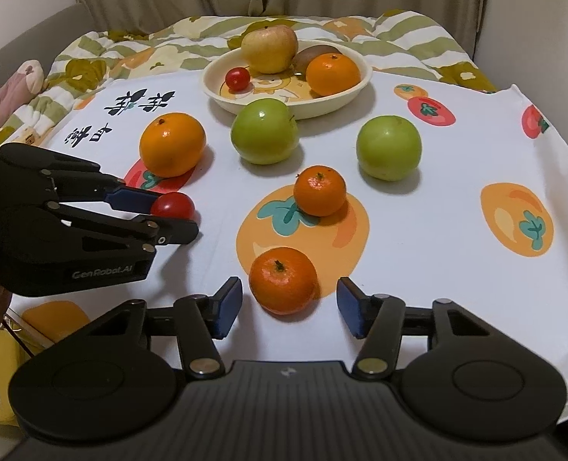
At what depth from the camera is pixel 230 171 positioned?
0.24 m

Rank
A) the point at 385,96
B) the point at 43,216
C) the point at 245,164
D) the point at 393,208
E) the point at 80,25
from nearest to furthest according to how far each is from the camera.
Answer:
1. the point at 43,216
2. the point at 393,208
3. the point at 245,164
4. the point at 385,96
5. the point at 80,25

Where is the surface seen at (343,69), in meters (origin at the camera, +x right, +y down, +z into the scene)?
(0.060, -0.163, 0.252)

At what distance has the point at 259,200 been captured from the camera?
0.717ft

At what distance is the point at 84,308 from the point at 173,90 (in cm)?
31.1

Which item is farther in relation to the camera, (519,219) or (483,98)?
(483,98)

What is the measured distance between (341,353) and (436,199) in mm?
142

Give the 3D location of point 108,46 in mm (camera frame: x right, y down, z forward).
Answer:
(-866, -888, 979)

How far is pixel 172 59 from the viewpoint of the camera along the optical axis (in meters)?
0.83

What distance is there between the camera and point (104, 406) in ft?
0.13

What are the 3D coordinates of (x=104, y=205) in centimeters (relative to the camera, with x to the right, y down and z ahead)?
(-16.9, -2.1, 23.0)

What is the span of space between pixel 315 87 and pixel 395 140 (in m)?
0.13

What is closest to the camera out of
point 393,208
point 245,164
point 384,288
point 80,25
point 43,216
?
point 43,216

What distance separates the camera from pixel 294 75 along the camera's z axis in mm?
323

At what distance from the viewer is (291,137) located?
8.47 inches

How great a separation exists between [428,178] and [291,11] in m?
1.30

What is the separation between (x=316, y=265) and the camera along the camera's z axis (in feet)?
0.60

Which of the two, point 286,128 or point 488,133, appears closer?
point 286,128

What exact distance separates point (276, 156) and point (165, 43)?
1.06m

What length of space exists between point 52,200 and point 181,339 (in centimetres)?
11.2

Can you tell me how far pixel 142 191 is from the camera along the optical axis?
190 millimetres

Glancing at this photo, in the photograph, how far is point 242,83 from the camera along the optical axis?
0.973 feet

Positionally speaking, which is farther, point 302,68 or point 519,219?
point 302,68
